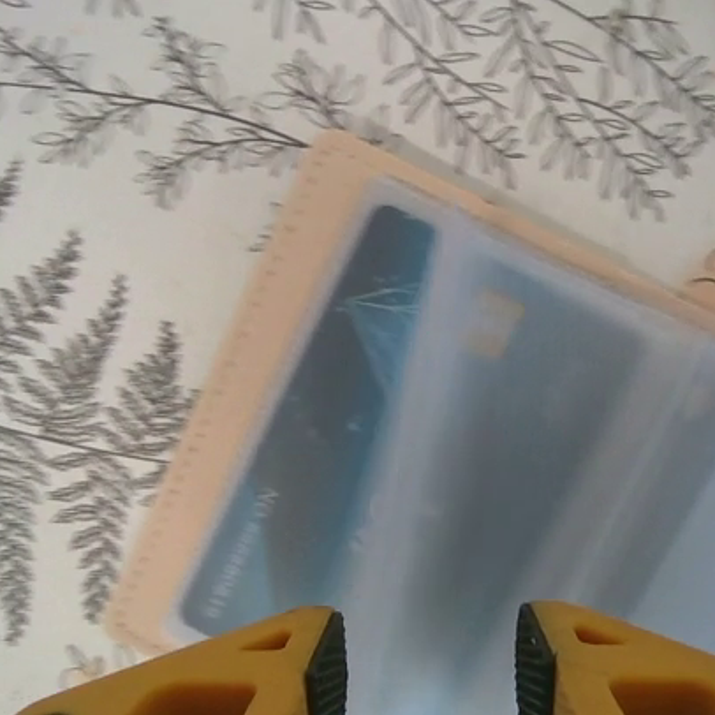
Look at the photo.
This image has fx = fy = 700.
### Do I correct left or right to get aligned with the card holder @ [603, 493]?
Right.

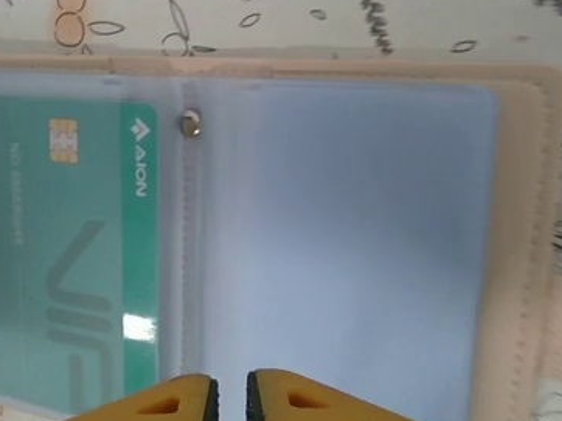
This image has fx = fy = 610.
### Do I correct left or right to get aligned with the card holder @ [353, 243]?
Right.

